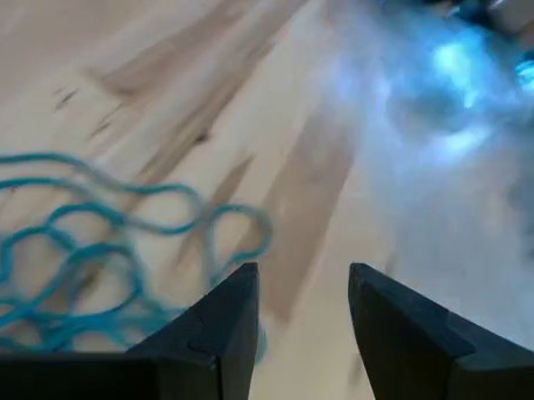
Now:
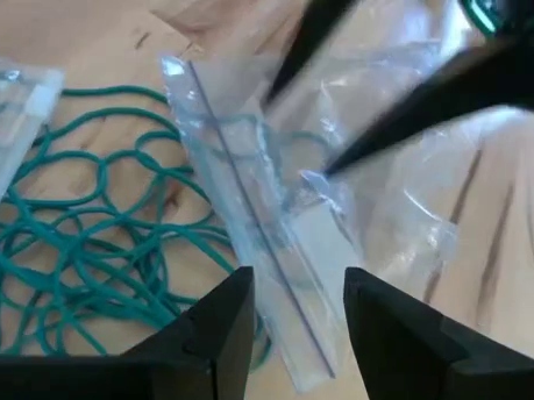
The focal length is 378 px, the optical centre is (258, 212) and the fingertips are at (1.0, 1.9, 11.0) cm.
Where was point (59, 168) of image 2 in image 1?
out of view
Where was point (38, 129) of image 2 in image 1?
out of view
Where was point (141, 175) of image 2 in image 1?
[52, 254]
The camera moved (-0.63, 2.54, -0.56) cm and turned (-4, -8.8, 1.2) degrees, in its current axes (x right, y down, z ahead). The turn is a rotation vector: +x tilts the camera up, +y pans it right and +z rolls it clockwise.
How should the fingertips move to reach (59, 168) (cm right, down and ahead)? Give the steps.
Match in image 1: out of view, so can't triangulate
Estimated depth ≈ 16.3 cm
Right of the camera = (x - centre x) * depth / focal length = (59 - 258) * 16.3 / 378 = -8.6 cm
Down from the camera = (y - centre y) * depth / focal length = (168 - 212) * 16.3 / 378 = -1.9 cm
From the fingertips = (right, down, depth) - fingertips = (-8.6, -1.9, 16.3) - (1.0, 1.9, 11.0) = (-9.6, -3.8, 5.3) cm
Would closing now pinch that exact spot? no
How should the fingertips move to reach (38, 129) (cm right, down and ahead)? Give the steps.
Match in image 1: out of view, so can't triangulate
Estimated depth ≈ 15.7 cm
Right of the camera = (x - centre x) * depth / focal length = (38 - 258) * 15.7 / 378 = -9.1 cm
Down from the camera = (y - centre y) * depth / focal length = (129 - 212) * 15.7 / 378 = -3.4 cm
From the fingertips = (right, down, depth) - fingertips = (-9.1, -3.4, 15.7) - (1.0, 1.9, 11.0) = (-10.1, -5.3, 4.7) cm
Would closing now pinch that exact spot? no
